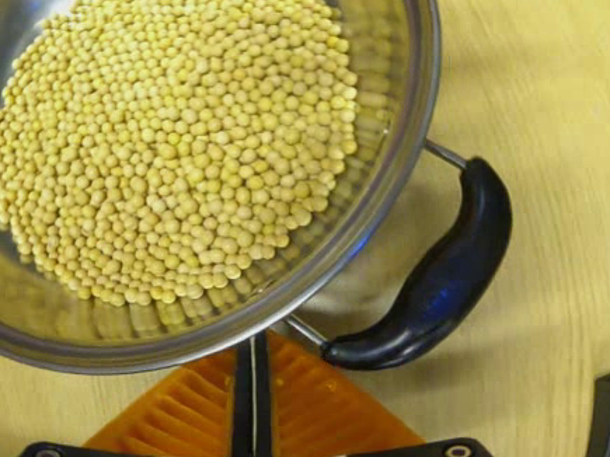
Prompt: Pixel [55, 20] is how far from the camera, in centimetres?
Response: ~19.2 centimetres.

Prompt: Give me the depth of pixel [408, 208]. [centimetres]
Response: ~18.8 centimetres.

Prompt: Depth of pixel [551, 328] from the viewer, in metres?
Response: ~0.173 metres.

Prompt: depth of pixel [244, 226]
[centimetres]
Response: ~17.3 centimetres.

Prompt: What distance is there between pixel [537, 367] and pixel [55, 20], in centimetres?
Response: ~31.2 centimetres.

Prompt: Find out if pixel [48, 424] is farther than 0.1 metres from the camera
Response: Yes.

